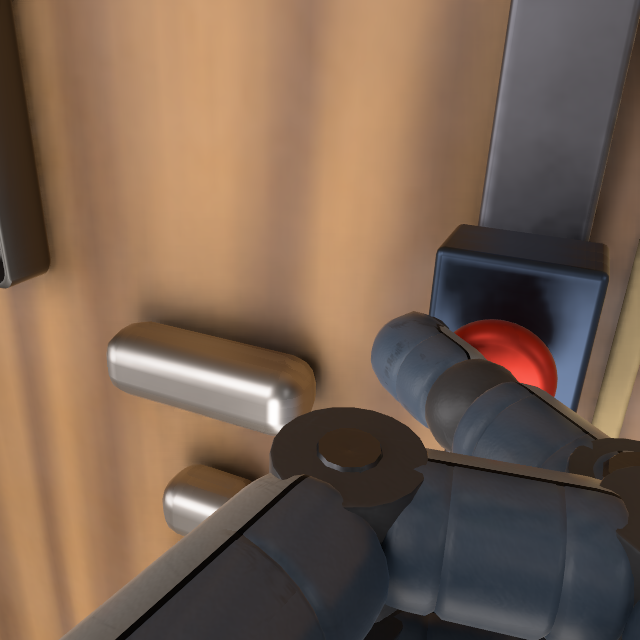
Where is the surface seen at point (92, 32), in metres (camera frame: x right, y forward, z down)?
(-0.075, 0.202, -0.095)

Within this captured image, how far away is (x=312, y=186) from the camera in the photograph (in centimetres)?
19.1

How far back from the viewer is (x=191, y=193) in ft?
0.69

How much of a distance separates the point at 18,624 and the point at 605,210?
400mm

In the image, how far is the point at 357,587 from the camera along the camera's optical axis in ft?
0.18

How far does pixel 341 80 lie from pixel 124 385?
12.8 centimetres

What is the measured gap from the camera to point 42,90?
21.9cm

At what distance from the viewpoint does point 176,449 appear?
0.26 meters

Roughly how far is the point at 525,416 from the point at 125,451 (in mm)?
220

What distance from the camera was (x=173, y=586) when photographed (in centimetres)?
5.0

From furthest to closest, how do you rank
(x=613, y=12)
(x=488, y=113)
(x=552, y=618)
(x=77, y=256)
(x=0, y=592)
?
(x=0, y=592) > (x=77, y=256) > (x=488, y=113) > (x=613, y=12) > (x=552, y=618)

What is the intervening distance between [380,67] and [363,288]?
0.216ft

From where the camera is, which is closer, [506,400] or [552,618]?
[552,618]

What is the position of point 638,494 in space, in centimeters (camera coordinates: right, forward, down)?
(3.3, 6.4, 1.8)

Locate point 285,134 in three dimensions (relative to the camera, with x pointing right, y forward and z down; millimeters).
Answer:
(-11, 188, -57)

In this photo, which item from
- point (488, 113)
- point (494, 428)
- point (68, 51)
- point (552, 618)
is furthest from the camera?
point (68, 51)

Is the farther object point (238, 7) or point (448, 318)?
point (238, 7)

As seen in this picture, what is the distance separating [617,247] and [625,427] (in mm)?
55

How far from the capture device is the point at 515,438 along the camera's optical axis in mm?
92

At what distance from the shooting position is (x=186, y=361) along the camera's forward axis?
0.21 metres

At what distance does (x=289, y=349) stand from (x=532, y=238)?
9.6 cm

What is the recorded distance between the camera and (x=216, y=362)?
0.672ft

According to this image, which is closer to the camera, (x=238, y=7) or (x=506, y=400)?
(x=506, y=400)
